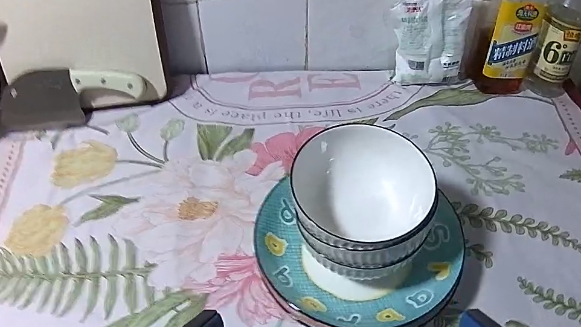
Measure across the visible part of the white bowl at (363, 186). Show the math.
Physical span: about 11.8 cm
Edges: (293, 201), (433, 170)
Span in pixels = sqrt((433 - 293)^2 + (201 - 170)^2) = 143 px
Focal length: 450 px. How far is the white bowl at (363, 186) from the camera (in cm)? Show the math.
Depth = focal length * physical span / span in pixels = 450 * 11.8 / 143 = 37.1 cm
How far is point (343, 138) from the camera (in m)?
0.391
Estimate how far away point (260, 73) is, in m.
0.637
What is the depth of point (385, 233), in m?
0.378
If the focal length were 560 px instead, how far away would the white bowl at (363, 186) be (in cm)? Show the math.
Depth = focal length * physical span / span in pixels = 560 * 11.8 / 143 = 46.2 cm
